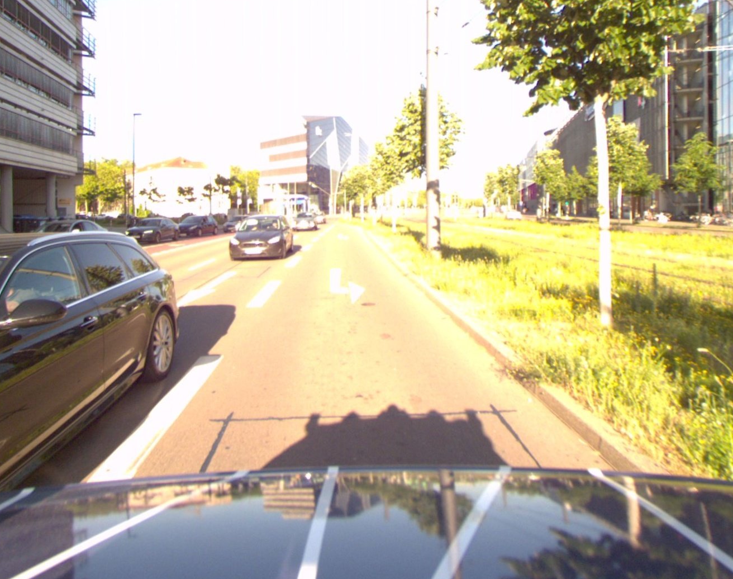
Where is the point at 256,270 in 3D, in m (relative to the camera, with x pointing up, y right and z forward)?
(0.57, -3.17, 14.33)

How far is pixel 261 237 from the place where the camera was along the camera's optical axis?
16.0 meters

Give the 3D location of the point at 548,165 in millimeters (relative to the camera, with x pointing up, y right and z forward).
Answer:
(9515, 13636, 38536)

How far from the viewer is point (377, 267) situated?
559 inches

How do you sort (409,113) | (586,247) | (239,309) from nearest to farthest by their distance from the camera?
1. (239,309)
2. (409,113)
3. (586,247)

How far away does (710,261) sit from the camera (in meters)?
15.9

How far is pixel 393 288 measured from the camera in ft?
34.7

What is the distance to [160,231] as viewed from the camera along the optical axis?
2697cm

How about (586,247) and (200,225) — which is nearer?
(586,247)

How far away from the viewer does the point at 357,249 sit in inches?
800

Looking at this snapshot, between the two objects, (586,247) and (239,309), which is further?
(586,247)

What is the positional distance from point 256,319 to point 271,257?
26.5 ft

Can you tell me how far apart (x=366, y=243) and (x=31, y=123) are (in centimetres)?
2224

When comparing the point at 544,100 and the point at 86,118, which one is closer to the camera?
the point at 544,100

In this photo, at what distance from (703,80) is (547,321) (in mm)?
63513

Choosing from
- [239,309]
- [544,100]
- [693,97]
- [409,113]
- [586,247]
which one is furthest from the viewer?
[693,97]

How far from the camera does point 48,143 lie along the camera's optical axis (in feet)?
101

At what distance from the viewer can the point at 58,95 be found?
31624 millimetres

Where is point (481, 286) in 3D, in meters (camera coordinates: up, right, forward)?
(0.10, 2.19, 10.11)

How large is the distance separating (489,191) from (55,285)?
60800mm

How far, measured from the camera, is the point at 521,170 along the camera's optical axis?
48715 millimetres

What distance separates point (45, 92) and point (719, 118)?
190ft

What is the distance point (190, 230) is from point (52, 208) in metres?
9.81
